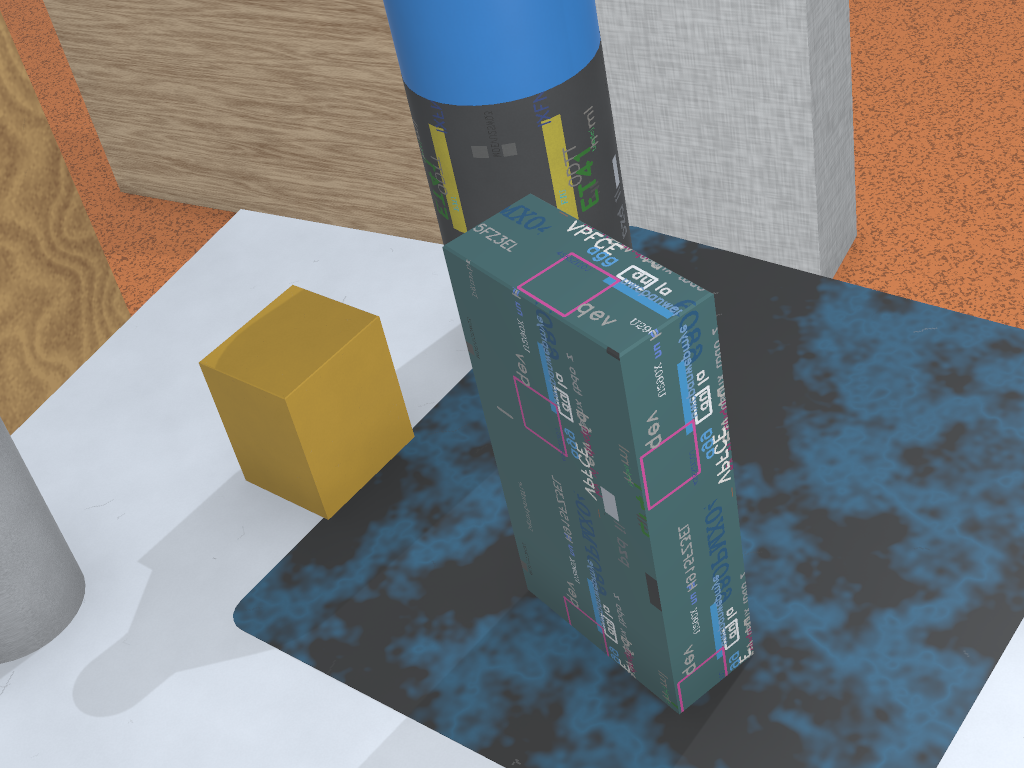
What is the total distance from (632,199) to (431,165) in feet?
5.068

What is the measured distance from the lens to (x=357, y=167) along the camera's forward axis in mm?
2369

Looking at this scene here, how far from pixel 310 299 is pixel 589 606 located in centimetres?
20.1

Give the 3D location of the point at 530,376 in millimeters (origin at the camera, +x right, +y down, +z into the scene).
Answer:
(6, -3, 518)

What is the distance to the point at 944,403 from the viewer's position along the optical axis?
0.674 meters

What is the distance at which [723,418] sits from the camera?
1.664ft

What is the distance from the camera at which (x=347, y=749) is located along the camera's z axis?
58.8cm

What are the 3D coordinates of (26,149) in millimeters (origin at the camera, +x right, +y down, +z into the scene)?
(-300, -145, 943)

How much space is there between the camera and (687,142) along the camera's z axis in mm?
2079

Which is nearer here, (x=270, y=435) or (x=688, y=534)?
(x=688, y=534)

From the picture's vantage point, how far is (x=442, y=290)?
0.803 meters

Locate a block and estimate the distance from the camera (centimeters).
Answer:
[309, 399], 65.1 centimeters

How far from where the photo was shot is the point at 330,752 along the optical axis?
1.931ft

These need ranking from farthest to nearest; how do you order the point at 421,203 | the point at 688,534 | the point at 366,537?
the point at 421,203 > the point at 366,537 > the point at 688,534

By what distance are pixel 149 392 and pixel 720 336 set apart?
290 mm

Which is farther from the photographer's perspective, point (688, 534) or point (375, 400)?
point (375, 400)

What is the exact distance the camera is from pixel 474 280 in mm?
513

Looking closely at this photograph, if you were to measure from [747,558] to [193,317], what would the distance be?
350 millimetres
